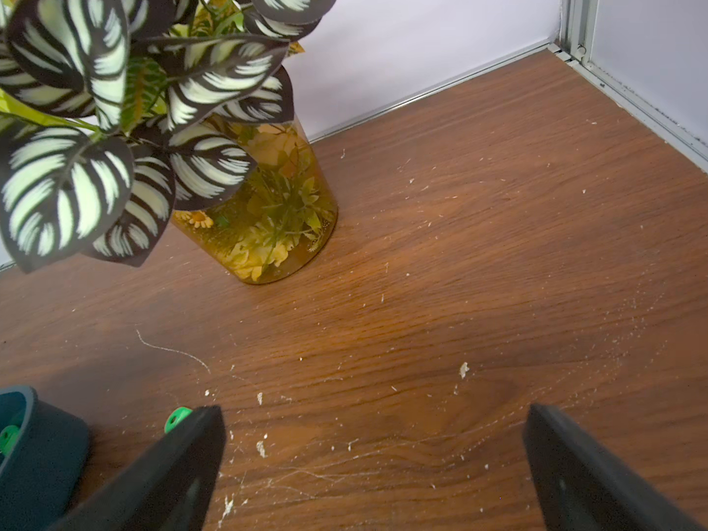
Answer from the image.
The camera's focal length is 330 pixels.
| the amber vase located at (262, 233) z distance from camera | 32 centimeters |
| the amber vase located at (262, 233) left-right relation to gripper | Left |
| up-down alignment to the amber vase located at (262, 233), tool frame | 5 centimeters down |
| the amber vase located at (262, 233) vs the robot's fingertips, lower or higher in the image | Higher |
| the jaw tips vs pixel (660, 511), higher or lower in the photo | Higher |
